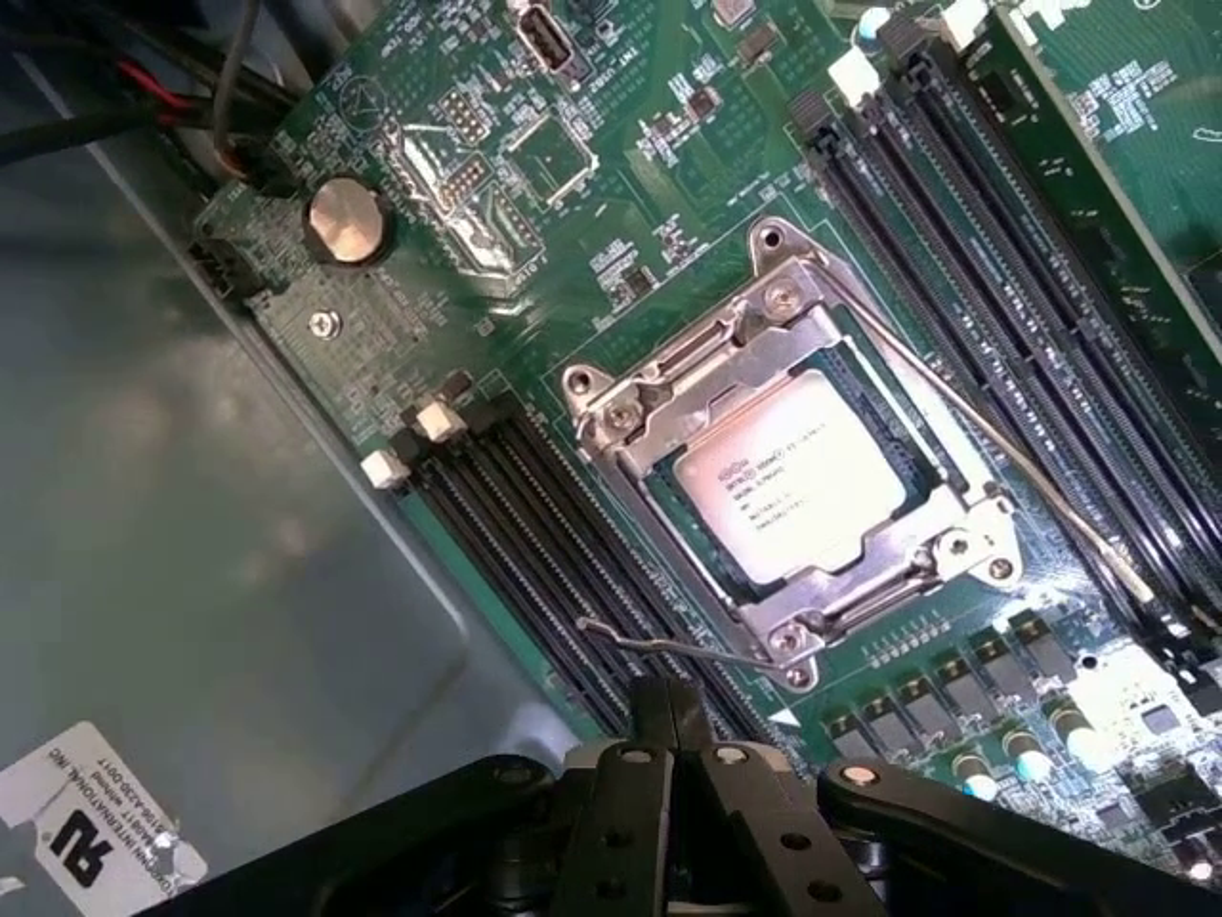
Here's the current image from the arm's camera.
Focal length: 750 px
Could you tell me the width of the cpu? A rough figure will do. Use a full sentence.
The estimated width of the cpu is 4 centimeters.
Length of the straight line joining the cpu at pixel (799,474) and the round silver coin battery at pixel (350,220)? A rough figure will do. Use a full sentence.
distance from the cpu to the round silver coin battery is roughly 13 centimeters
